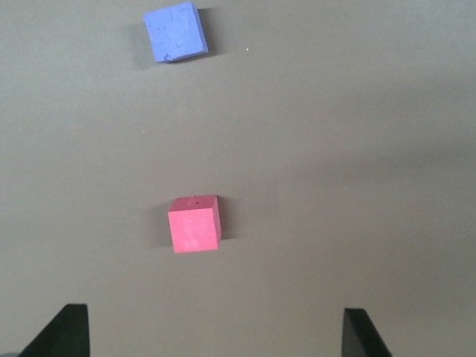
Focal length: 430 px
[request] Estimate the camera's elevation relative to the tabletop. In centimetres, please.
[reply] Approx. 59.5 cm
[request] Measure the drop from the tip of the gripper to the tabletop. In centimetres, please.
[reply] Approx. 44.9 cm
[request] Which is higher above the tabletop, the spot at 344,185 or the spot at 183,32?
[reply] The spot at 183,32
